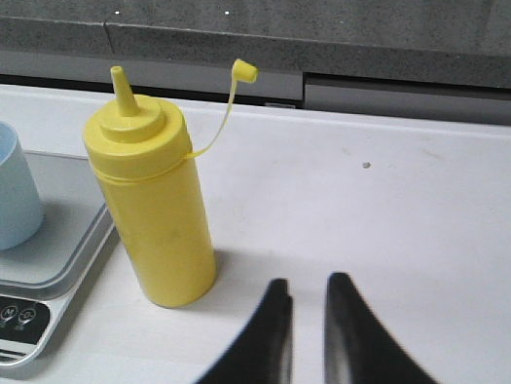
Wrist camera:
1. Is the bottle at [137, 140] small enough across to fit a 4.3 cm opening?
no
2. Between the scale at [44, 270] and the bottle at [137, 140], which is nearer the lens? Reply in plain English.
The bottle at [137, 140] and the scale at [44, 270] differ in depth, and the closer of them is the bottle.
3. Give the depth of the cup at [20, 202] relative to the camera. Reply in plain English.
Relative to the camera, the cup at [20, 202] sits at a depth of 36.1 cm.
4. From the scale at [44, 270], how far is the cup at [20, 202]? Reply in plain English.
The distance from the scale at [44, 270] to the cup at [20, 202] is 5.4 cm.
